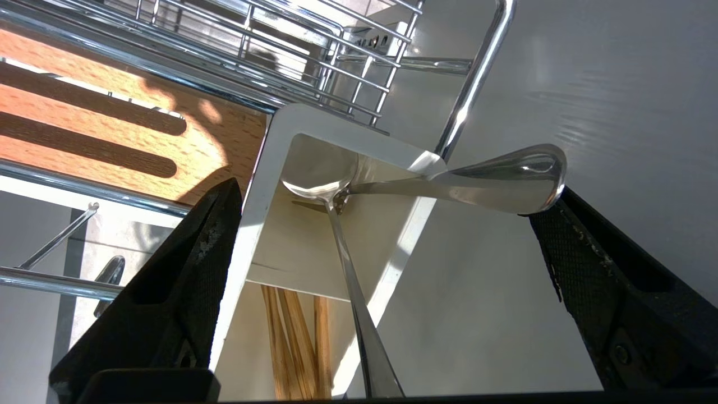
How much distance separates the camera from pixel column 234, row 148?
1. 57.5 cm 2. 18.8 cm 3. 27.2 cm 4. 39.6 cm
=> 2
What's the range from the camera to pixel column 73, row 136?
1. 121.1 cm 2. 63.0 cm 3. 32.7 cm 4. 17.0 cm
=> 4
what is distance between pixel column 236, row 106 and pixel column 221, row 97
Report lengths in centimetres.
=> 0.8 cm.
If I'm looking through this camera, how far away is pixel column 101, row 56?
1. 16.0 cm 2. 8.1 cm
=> 1
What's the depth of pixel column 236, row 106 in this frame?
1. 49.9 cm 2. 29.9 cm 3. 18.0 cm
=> 3
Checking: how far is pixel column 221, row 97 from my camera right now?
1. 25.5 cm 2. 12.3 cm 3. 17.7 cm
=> 3
